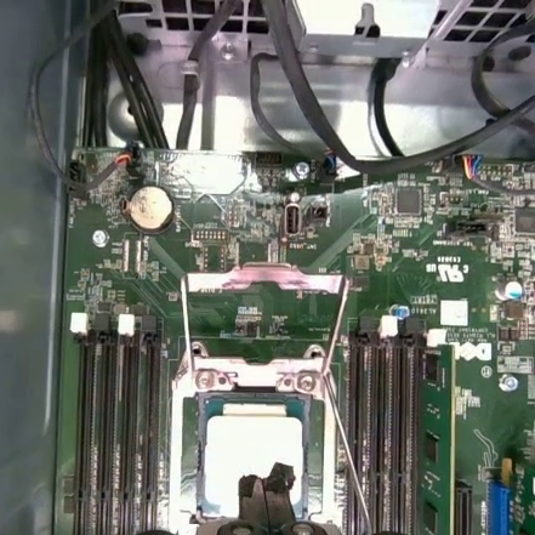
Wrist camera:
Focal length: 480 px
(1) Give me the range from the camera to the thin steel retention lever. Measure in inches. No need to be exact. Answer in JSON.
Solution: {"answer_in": 9}
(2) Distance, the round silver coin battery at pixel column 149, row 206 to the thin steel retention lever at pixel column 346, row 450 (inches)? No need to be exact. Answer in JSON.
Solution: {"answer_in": 6}
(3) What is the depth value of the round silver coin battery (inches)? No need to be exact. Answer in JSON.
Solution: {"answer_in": 9}
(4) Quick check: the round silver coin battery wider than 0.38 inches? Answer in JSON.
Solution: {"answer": true}
